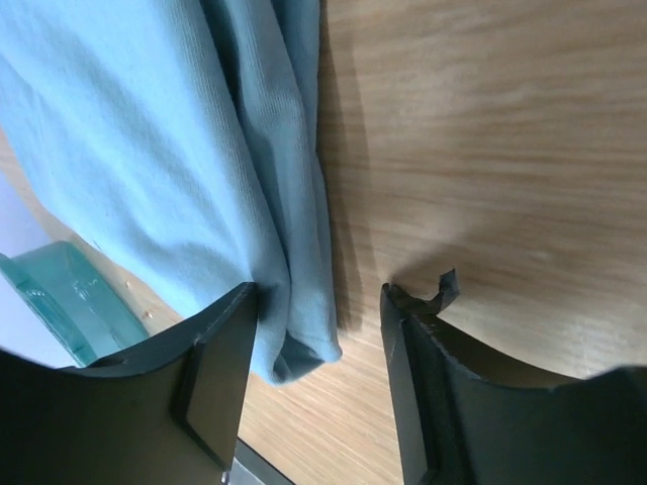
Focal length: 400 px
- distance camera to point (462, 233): 11.4 centimeters
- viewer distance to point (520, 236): 10.3 centimeters
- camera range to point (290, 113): 11.0 centimeters
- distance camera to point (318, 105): 12.2 centimeters
